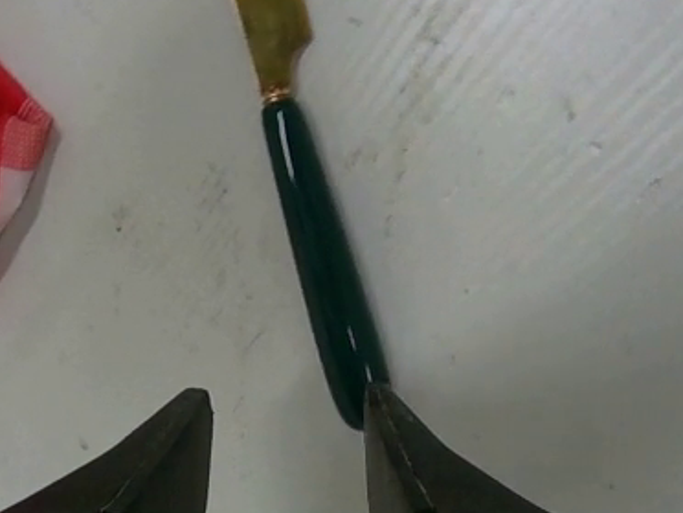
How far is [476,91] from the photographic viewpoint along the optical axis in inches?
6.41

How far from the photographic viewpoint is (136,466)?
0.317 feet

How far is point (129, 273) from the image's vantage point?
0.198 metres

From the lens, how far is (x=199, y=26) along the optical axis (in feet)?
0.593

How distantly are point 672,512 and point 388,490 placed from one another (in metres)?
0.098

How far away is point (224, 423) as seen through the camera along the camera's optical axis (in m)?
0.197

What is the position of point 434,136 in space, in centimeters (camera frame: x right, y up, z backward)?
(2.1, 2.7, -16.7)

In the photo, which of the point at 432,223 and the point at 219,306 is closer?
the point at 432,223

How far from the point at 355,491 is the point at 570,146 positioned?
0.101 m

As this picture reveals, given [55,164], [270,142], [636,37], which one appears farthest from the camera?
[55,164]

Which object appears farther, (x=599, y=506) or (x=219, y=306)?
(x=219, y=306)

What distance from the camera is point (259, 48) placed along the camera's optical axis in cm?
17.4

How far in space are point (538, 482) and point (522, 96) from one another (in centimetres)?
8.9

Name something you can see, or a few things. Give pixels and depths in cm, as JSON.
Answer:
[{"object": "dark green handle", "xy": [318, 249], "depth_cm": 17.1}]

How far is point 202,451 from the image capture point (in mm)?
130

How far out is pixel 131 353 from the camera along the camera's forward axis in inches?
7.98

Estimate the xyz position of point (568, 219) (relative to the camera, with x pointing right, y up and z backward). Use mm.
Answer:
(49, 8, -161)
